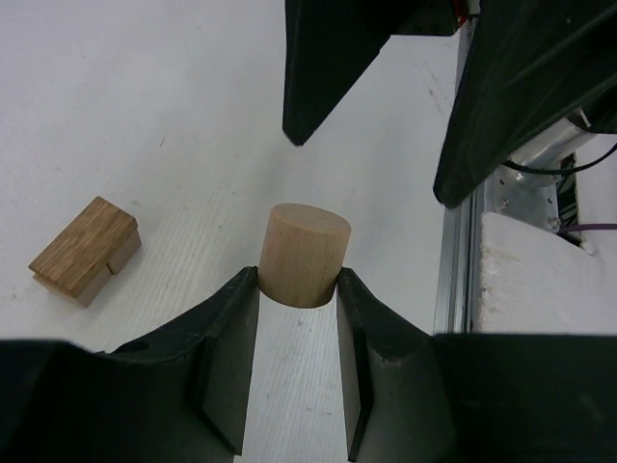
the surface at <603, 214> or the surface at <452, 151> in front ... The surface at <452, 151>.
the surface at <100, 227> or the surface at <223, 130> in front ... The surface at <100, 227>.
the surface at <90, 129> or the surface at <260, 41> in front ... The surface at <90, 129>.
depth to the surface at <304, 184> ... 36.3 cm.
true distance the surface at <603, 214> to the surface at <100, 227> ... 54.9 cm.
range the surface at <452, 151> to the surface at <223, 130> ... 28.1 cm.
measured distance the surface at <90, 129> to the surface at <260, 41> ... 21.5 cm.
